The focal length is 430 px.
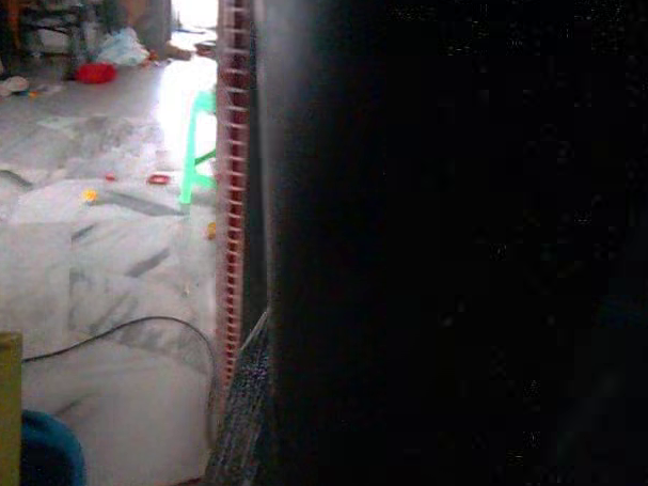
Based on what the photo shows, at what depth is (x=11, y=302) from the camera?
1.01 meters

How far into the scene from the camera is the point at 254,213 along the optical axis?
1.594 ft

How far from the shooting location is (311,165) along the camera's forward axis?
52 mm

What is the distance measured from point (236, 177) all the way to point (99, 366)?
25.67 inches

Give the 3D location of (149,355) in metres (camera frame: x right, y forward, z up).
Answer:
(-0.379, 0.945, -0.244)

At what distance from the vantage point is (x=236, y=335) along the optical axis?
603 millimetres

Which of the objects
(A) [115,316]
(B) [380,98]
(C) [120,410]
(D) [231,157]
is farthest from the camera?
(A) [115,316]

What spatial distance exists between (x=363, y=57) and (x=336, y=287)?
29 millimetres

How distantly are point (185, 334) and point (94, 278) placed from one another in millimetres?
318

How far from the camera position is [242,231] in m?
0.51

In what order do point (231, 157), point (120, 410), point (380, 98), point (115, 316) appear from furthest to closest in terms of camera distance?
point (115, 316) → point (120, 410) → point (231, 157) → point (380, 98)

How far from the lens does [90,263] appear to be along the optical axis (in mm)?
1158

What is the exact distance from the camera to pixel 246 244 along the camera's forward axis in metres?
0.51

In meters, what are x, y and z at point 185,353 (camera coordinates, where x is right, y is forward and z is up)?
(-0.306, 0.959, -0.243)

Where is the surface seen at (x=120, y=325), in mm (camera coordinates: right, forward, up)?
(-471, 1001, -190)

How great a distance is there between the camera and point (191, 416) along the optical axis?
2.765 feet

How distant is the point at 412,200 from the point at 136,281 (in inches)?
46.58

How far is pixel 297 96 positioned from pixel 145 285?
1.17m

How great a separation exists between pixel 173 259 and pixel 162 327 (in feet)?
0.85

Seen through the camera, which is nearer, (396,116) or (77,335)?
(396,116)

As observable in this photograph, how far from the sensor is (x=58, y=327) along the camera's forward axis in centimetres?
97.3

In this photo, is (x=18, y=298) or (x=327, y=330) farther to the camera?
(x=18, y=298)
